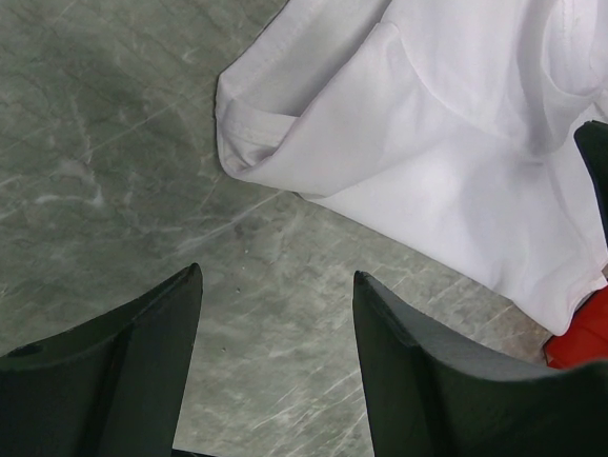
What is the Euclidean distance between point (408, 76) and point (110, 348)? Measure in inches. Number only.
7.2

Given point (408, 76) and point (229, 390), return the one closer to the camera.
point (408, 76)

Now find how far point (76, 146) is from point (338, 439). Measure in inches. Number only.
14.1

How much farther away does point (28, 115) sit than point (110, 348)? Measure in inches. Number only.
2.5

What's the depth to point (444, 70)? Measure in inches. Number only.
9.0

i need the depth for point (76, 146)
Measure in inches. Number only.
6.1

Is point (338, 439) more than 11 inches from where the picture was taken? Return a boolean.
true

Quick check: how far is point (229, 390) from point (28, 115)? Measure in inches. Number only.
8.1

